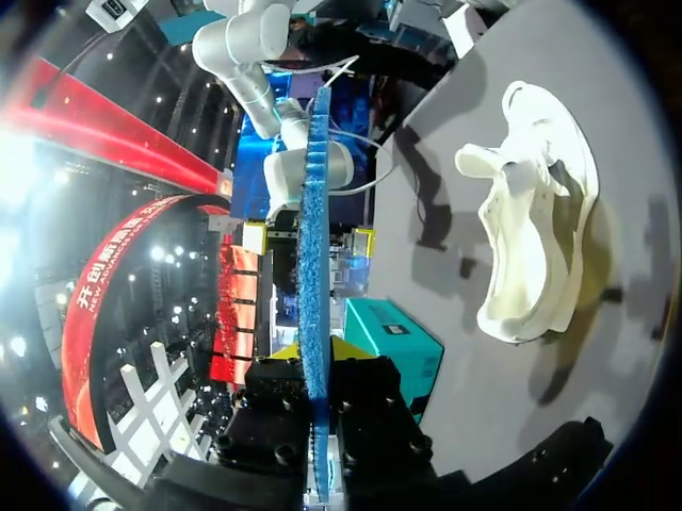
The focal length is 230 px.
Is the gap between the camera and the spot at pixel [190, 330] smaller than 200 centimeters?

No

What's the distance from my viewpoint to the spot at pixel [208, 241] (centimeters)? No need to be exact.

546 centimeters

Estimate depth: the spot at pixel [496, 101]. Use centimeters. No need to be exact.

23 centimeters

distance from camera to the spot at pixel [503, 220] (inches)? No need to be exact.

7 inches

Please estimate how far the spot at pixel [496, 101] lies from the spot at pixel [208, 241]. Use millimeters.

6391 millimeters

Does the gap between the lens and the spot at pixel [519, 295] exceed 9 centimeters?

Yes

